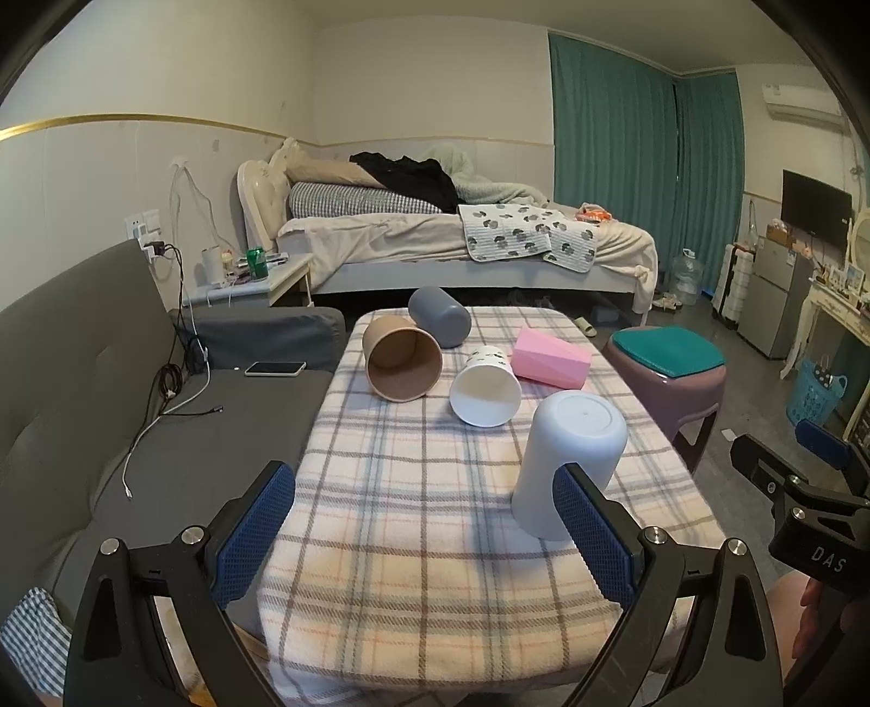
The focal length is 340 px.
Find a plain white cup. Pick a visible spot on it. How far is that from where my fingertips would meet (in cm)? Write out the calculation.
Where the fingertips would meet: at (421, 460), depth: about 13.1 cm
Plain white cup: at (484, 391), depth: about 33.6 cm
Forward = object depth - fingertip depth = 33.6 - 13.1 = 20.5 cm
Right of the fingertips: about 6.3 cm
Down from the fingertips: about -1.6 cm
Distance = sqrt(forward^2 + right^2 + down^2) = sqrt(20.5^2 + 6.3^2 + (-1.6)^2) = 21.5 cm
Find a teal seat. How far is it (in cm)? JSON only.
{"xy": [675, 352], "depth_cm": 56.5}
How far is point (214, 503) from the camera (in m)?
0.470
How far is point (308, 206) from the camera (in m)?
1.519
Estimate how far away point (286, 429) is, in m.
0.646
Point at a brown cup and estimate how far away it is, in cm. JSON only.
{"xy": [403, 357], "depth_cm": 45.5}
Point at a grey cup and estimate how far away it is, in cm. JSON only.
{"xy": [433, 310], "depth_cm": 48.1}
